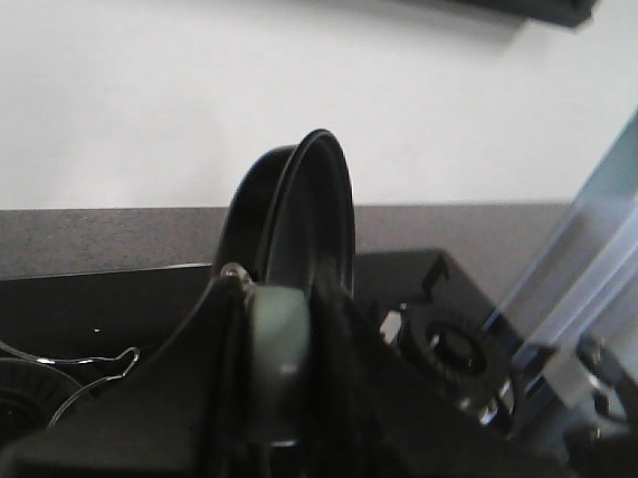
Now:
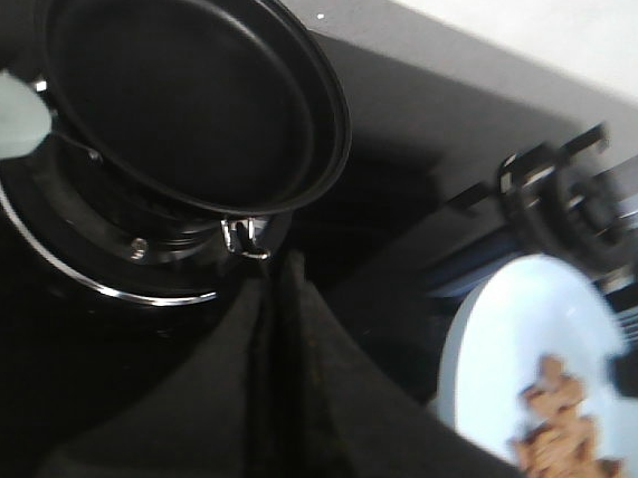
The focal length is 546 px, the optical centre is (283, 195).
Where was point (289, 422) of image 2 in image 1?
on the gripper
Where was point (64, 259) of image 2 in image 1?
out of view
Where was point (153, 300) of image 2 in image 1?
out of view
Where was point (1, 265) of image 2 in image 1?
out of view
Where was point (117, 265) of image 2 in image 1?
out of view
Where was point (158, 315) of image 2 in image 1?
out of view
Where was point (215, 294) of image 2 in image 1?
out of view
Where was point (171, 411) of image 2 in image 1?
on the gripper
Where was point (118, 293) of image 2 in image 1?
out of view
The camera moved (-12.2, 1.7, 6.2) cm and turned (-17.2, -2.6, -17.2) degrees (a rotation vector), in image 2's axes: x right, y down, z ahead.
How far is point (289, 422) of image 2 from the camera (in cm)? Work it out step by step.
In image 1: it moves with the camera, so can't triangulate
Estimated depth ≈ 9.0 cm
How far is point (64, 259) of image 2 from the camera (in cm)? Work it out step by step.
In image 1: out of view, so can't triangulate
Estimated depth ≈ 26.9 cm
